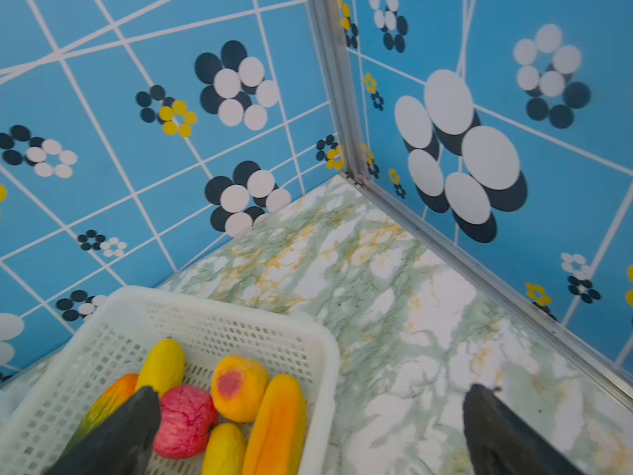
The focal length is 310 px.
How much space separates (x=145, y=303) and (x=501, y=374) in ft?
1.469

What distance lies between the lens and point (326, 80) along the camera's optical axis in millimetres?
548

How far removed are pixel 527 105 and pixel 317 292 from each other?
0.329 metres

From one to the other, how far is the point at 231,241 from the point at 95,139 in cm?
26.5

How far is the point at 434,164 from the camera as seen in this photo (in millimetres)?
464

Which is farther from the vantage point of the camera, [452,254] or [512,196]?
[452,254]

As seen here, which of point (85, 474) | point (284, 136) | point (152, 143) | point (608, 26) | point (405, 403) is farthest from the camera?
point (284, 136)

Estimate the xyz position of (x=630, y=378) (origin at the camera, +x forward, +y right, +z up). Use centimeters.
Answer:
(35.1, 33.7, -14.2)

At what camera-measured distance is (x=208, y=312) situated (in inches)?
14.89

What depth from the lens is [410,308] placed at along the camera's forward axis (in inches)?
16.57

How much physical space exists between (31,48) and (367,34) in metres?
0.431

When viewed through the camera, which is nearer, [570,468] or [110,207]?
[570,468]

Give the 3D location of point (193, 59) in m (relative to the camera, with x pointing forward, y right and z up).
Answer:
(0.440, -0.180, 0.244)

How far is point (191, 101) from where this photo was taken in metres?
0.468

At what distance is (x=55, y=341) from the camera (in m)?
0.568

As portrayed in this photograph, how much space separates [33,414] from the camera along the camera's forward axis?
0.359 meters

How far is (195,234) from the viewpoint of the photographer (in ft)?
1.940

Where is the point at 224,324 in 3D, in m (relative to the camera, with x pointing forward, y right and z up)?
(0.380, -0.111, -0.099)

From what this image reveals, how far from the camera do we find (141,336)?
45.6cm

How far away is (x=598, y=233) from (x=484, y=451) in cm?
32.0

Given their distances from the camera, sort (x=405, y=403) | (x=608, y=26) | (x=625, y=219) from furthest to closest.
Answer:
(x=405, y=403) → (x=625, y=219) → (x=608, y=26)

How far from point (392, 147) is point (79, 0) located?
470 millimetres

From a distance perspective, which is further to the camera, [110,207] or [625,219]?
[110,207]
